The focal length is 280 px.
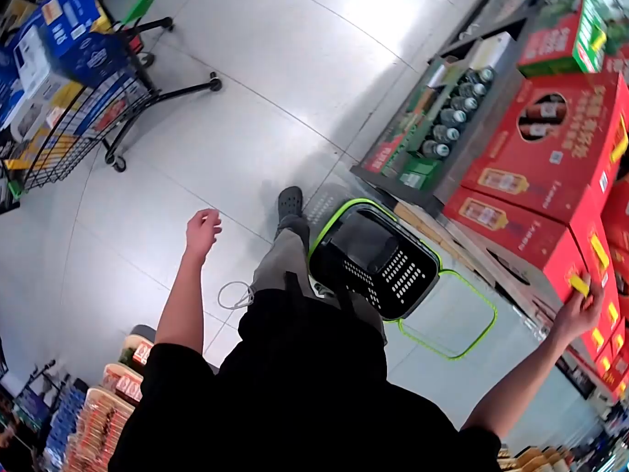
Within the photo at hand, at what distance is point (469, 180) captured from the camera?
552 mm

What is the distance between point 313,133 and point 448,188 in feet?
2.950

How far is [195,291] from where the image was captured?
1.656 feet

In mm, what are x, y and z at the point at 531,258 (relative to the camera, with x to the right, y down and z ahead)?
(315, 32, 319)

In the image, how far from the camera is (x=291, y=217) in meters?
1.326

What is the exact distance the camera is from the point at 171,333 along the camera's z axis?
0.405 m

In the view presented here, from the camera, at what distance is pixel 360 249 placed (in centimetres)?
149.8

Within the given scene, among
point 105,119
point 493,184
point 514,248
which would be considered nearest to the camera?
point 514,248

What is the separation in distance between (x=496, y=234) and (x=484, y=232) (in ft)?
0.111

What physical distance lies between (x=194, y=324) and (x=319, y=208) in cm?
106.9

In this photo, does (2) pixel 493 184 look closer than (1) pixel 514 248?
No

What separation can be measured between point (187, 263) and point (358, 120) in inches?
44.88

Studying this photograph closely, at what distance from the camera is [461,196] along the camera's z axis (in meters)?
0.552

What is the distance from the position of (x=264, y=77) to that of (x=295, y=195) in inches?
24.85

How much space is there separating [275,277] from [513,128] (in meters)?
0.688

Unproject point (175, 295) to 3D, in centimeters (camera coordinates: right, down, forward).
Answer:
(-25.6, 11.0, 46.9)

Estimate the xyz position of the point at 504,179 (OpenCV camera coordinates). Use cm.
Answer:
(36.6, -10.7, 44.4)

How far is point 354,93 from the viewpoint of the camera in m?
1.294

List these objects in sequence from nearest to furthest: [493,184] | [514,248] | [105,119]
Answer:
[514,248] → [493,184] → [105,119]

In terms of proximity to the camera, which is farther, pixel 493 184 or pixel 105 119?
pixel 105 119

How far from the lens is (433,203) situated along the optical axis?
59.0 centimetres

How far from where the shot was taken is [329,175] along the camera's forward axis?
4.591ft
